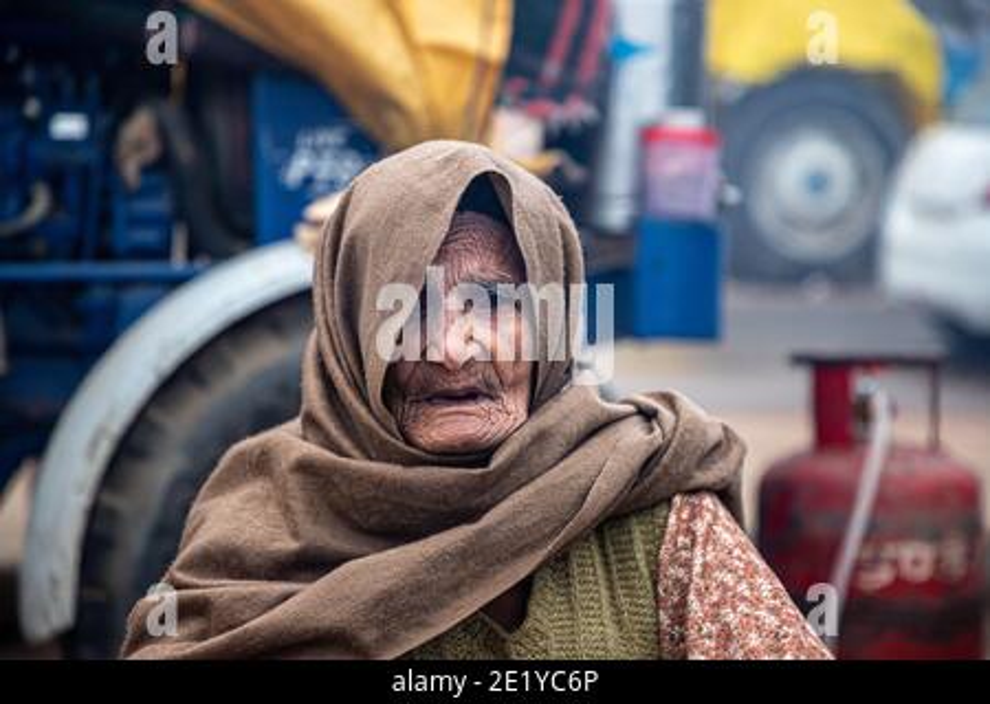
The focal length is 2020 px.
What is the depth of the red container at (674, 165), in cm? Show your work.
Opposite edges: (679, 110), (679, 218)
True size ≈ 23.0 cm
Apparent size = 218 − 110 = 108 px
Distance = focal length × true size ÷ apparent size = 2020 × 23.0 ÷ 108 = 430.2 cm
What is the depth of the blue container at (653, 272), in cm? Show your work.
Opposite edges: (588, 279), (722, 279)
True size ≈ 29.1 cm
Apparent size = 722 − 588 = 134 px
Distance = focal length × true size ÷ apparent size = 2020 × 29.1 ÷ 134 = 438.7 cm
